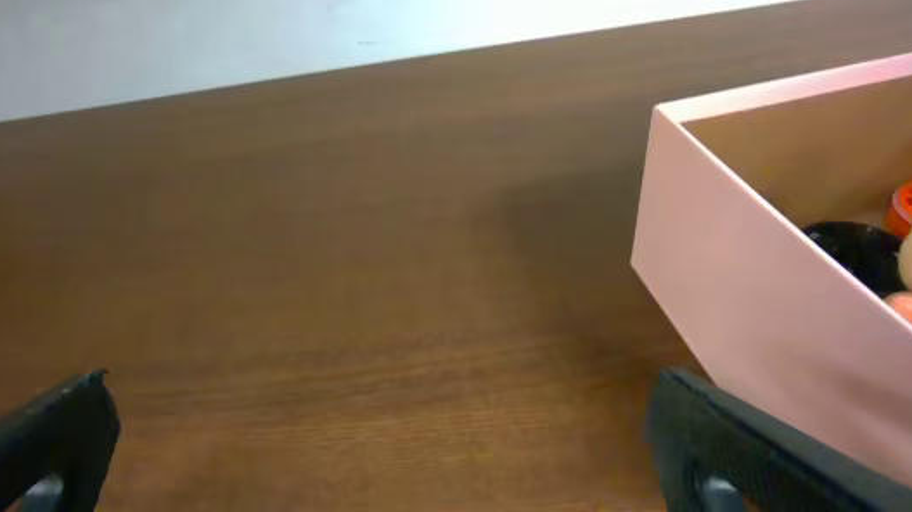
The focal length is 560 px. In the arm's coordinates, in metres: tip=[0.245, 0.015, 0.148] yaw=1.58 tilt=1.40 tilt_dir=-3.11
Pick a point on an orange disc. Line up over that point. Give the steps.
Orange disc: at (911, 199)
Where the gripper would land: below the picture
Offset right in the picture ≈ 0.264 m
Offset up in the picture ≈ 0.184 m
Picture right, in the arm's axes = (cos(yaw), sin(yaw)) = (cos(1.58), sin(1.58)) = (-0.009, 1.000)
Picture up, in the arm's axes = (-sin(yaw), cos(yaw)) = (-1.000, -0.009)
Move = offset right * picture right + offset up * picture up = 0.264 * (-0.009, 1.000) + 0.184 * (-1.000, -0.009) = (-0.186, 0.262) m
New position = tip + move = (0.245, 0.015) + (-0.186, 0.262) = (0.059, 0.277) m
Length of the move = sqrt((-0.186)^2 + 0.262^2) = 0.321 m
Lined up to begin with (within 0.02 m)? 0.321 >= 0.02, so no
